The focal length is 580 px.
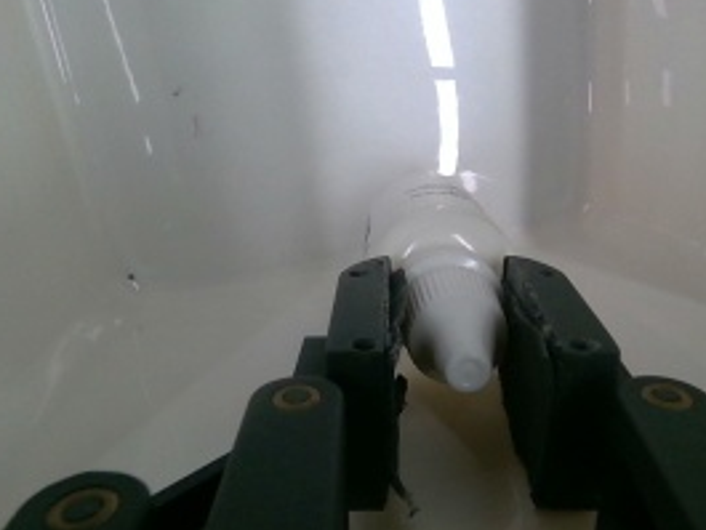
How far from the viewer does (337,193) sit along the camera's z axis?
6.93 inches

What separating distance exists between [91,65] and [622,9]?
14.8 centimetres

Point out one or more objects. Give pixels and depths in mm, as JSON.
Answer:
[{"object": "small white tube", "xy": [443, 241], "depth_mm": 117}]

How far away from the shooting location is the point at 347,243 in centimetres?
18.0

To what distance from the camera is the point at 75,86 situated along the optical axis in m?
0.16

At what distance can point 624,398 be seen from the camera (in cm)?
7.1

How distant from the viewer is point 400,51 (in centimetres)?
16.6

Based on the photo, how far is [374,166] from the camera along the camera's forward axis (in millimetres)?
175

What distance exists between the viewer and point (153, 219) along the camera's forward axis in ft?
0.57

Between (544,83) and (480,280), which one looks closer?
(480,280)

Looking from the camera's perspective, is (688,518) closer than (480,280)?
Yes

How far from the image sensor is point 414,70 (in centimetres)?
16.8

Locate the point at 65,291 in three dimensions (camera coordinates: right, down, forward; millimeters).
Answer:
(-83, 8, 175)

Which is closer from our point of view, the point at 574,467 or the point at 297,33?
the point at 574,467

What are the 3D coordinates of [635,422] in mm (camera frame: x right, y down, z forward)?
(34, 19, 67)

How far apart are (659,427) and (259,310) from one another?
13.0cm

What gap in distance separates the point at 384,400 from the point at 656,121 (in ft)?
0.43

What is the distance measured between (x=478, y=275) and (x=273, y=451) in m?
0.06
